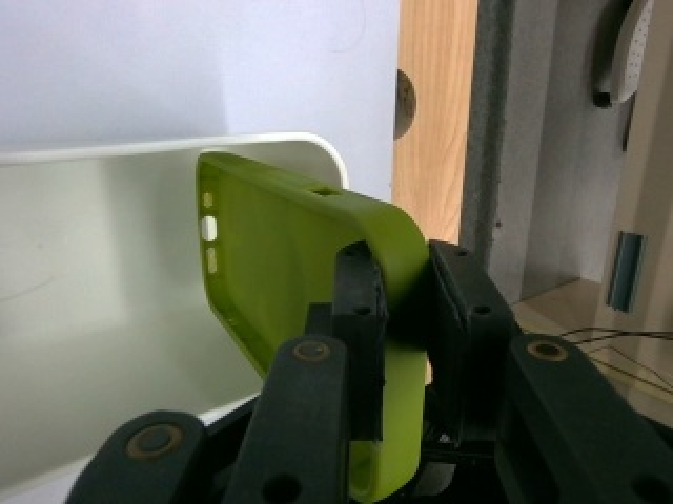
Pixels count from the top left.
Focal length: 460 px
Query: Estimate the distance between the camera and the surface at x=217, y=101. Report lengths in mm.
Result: 232
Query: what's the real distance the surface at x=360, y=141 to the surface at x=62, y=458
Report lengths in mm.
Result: 219
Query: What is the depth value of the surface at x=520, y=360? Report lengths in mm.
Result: 66
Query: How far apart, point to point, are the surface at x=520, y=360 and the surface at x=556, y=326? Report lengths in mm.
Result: 1518
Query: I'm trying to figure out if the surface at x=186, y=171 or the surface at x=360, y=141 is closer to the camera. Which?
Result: surface at x=186, y=171
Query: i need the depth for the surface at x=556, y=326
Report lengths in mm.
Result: 1410
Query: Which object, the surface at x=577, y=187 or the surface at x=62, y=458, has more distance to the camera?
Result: surface at x=577, y=187
